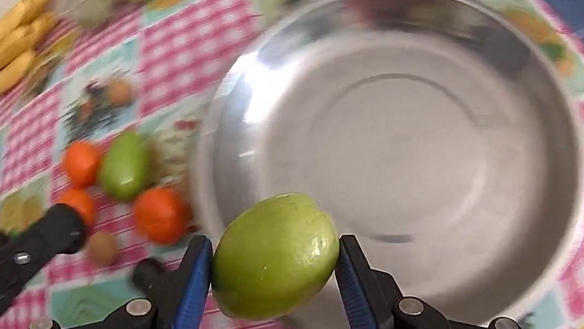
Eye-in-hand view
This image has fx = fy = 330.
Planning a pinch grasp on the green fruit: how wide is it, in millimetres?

~48 mm

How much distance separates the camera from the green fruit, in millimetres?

~100 mm

